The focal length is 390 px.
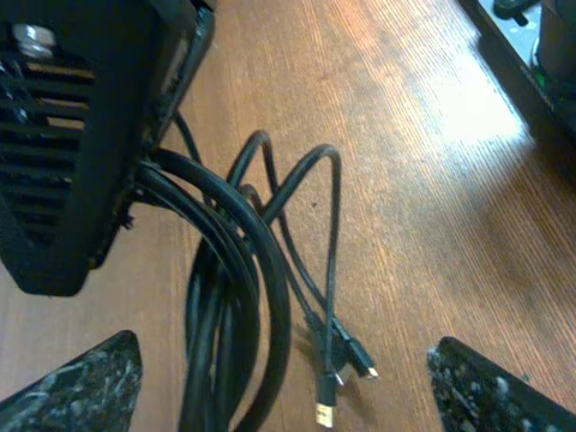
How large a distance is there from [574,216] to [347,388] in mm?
187

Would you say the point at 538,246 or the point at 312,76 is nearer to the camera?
the point at 538,246

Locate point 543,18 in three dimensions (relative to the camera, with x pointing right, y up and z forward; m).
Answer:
(0.149, 0.115, 0.223)

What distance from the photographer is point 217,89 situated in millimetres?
467

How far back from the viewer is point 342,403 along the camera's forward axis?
0.27 metres

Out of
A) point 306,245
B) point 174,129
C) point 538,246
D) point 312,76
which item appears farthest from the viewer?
point 174,129

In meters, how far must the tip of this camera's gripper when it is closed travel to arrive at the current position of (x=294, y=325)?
0.22

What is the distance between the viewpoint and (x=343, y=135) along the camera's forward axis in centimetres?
35.2

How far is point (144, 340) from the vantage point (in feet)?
1.24

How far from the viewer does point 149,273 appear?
1.340 ft

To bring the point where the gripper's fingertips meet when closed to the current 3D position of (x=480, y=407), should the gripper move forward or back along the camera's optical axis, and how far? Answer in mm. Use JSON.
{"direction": "back", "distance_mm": 20}

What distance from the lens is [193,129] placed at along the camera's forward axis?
46.2 centimetres

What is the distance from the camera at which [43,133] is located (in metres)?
0.08

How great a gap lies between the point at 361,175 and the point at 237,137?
6.18 inches

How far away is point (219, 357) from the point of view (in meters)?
0.10

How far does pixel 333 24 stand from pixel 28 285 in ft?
1.31

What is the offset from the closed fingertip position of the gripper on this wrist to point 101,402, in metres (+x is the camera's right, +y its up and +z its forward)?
(-0.037, -0.002, -0.020)

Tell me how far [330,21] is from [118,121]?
395 millimetres

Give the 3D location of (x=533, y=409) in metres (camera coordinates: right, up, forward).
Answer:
(0.040, -0.031, 0.061)

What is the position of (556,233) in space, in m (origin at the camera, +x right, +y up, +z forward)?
(0.171, -0.011, 0.243)

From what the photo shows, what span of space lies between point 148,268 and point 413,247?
0.895 ft

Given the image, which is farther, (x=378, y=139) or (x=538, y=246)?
(x=378, y=139)

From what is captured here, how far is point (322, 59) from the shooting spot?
0.40 m

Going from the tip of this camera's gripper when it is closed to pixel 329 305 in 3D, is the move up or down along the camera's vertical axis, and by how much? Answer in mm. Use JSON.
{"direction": "down", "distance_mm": 32}

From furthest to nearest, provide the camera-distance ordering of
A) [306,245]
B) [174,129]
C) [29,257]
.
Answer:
[174,129]
[306,245]
[29,257]

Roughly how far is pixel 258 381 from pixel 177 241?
0.559ft

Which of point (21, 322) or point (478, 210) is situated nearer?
point (478, 210)
